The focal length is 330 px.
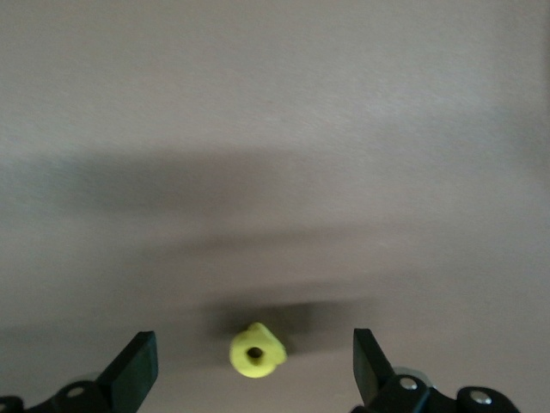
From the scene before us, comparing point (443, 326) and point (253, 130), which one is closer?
point (253, 130)

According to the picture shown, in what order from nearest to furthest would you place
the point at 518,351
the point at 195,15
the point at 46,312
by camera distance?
1. the point at 195,15
2. the point at 46,312
3. the point at 518,351

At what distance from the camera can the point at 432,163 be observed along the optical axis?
16.7 cm

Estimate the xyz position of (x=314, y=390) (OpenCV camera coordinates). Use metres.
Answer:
(0.021, 0.102, 0.189)

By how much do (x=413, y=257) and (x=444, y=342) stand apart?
0.184ft

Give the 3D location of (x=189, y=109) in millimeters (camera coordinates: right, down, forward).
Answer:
(-41, -47, 155)

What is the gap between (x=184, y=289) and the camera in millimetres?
172

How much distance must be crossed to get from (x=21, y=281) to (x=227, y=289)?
103 millimetres

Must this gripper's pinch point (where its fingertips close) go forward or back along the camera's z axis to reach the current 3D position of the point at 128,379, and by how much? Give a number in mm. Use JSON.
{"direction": "back", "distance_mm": 42}

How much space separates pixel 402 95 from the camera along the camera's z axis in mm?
160

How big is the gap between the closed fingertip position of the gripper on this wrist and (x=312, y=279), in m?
0.04

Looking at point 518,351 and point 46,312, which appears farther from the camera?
point 518,351

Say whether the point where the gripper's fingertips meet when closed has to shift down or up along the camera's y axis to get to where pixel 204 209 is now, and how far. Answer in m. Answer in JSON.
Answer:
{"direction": "up", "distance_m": 0.063}

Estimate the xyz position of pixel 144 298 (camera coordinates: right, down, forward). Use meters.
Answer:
(-0.069, 0.045, 0.172)

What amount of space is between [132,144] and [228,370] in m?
0.13

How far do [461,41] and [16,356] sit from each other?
0.27m

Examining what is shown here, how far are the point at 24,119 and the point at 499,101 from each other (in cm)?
22.6

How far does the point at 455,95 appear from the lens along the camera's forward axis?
0.16 m

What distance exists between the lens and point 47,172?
15.6 centimetres

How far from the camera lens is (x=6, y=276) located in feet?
0.54

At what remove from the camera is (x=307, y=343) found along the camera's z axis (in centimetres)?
18.3

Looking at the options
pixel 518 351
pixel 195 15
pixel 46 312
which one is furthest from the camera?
pixel 518 351

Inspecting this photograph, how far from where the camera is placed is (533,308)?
18.7 cm

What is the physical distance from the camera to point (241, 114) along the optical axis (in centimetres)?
15.7

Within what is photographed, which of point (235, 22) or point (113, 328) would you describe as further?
point (113, 328)

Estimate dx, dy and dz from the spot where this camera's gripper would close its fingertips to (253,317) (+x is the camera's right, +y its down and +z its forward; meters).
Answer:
(-0.003, -0.005, 0.013)

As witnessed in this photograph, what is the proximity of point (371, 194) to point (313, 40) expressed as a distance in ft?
0.26
